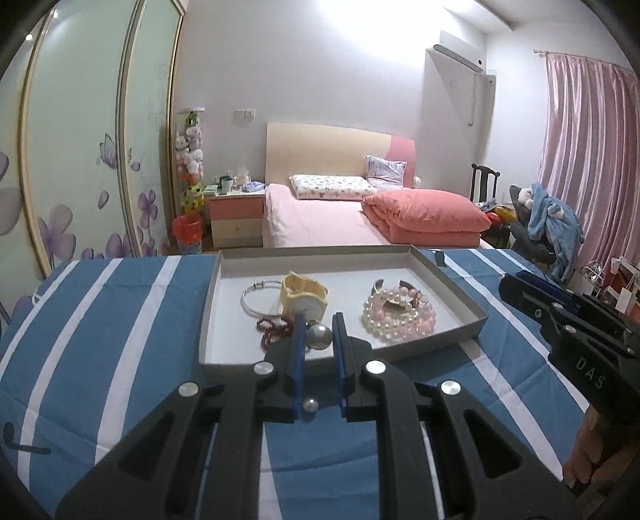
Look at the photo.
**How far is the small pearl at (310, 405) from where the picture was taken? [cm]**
17.4cm

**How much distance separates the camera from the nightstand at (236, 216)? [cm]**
180.4cm

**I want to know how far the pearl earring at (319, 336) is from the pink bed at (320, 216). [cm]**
137.7cm

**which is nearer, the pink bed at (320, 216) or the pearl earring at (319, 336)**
The pearl earring

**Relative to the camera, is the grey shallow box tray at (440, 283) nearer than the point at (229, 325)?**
No

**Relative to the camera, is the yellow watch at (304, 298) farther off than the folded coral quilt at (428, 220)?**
No

